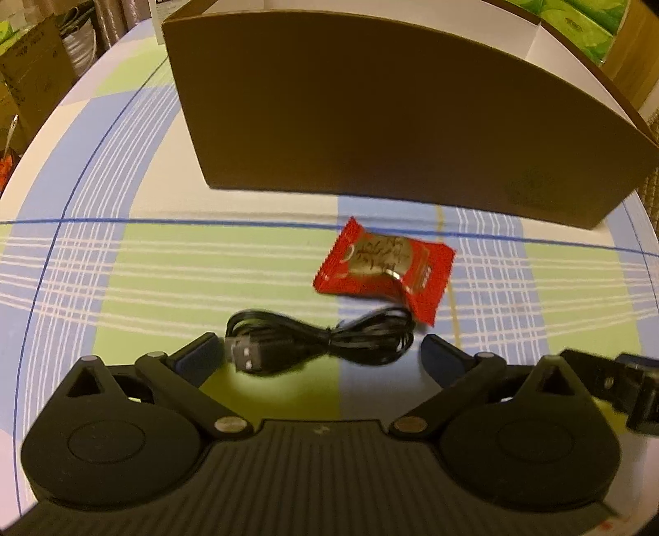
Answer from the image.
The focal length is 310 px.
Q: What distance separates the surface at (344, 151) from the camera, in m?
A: 0.165 m
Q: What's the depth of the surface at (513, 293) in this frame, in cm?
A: 17.9 cm
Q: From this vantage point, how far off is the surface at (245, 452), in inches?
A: 2.0 in
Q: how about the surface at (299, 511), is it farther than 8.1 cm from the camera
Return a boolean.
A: false
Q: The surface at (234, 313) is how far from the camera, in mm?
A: 163 mm
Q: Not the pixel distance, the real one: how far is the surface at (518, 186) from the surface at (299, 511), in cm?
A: 21.7 cm
